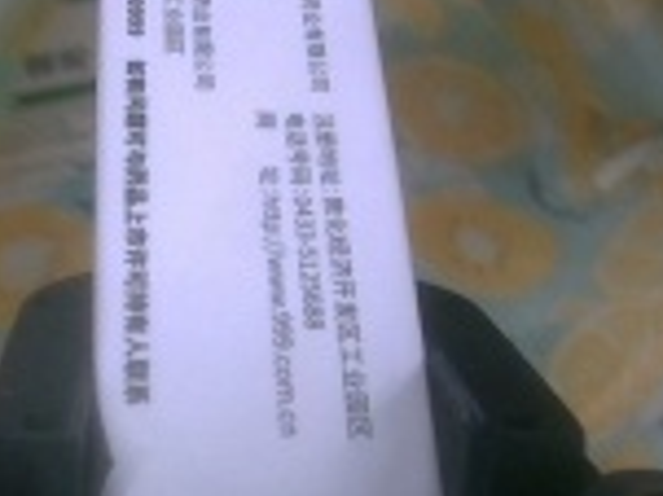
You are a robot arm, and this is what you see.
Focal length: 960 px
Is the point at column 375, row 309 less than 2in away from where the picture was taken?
no
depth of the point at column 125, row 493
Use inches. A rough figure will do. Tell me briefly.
The point at column 125, row 493 is at a depth of 3in.
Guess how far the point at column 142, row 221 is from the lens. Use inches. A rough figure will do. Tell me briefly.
The point at column 142, row 221 is at a depth of 4in.
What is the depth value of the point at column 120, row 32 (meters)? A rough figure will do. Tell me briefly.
The point at column 120, row 32 lies at roughly 0.11m from the camera.
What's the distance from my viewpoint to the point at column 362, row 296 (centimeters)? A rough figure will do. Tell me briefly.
The point at column 362, row 296 is at a depth of 9cm.
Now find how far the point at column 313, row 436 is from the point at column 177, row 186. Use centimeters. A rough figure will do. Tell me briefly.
The point at column 177, row 186 and the point at column 313, row 436 are 3cm apart.
